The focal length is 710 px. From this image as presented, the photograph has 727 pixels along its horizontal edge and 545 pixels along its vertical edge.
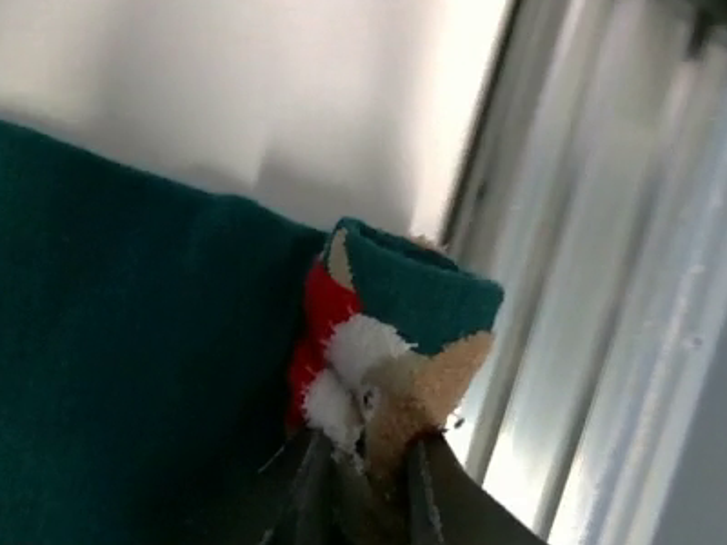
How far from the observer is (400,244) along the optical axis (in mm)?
137

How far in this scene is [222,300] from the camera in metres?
0.135

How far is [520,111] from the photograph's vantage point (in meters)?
0.171

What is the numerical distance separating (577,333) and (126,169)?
0.395 ft

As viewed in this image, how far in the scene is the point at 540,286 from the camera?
180 mm

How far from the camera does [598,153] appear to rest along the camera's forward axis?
181 mm

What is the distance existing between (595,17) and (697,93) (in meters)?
0.041

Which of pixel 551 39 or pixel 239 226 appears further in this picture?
pixel 551 39

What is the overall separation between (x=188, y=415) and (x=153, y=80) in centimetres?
6.2

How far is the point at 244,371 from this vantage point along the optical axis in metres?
0.137

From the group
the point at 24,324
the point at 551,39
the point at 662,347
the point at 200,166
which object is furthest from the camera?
the point at 662,347

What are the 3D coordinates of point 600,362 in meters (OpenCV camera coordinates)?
(0.066, 0.025, 0.194)

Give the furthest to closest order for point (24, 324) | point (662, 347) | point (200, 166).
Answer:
1. point (662, 347)
2. point (200, 166)
3. point (24, 324)

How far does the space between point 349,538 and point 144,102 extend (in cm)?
8.8

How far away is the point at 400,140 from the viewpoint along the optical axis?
15.9cm

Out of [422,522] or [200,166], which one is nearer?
[422,522]

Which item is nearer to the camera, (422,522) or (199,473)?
(422,522)

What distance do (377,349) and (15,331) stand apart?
6.1 centimetres

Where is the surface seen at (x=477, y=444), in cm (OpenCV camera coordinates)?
(2.9, 4.4, 18.0)

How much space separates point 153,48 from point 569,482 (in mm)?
152

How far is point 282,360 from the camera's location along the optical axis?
5.44 inches

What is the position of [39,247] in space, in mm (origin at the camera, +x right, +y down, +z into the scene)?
(-54, -4, 122)

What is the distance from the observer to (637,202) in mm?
189
